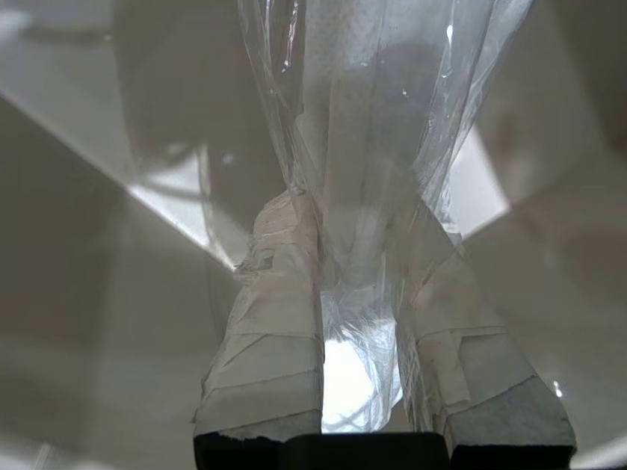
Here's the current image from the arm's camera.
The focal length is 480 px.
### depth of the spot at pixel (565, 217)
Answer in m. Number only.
0.301

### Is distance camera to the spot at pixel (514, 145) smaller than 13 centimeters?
Nope

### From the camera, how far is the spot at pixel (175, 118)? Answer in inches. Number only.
10.6

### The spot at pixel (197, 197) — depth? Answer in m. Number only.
0.301

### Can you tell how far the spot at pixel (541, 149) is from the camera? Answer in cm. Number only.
30.8

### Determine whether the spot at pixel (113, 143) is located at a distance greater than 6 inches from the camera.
Yep

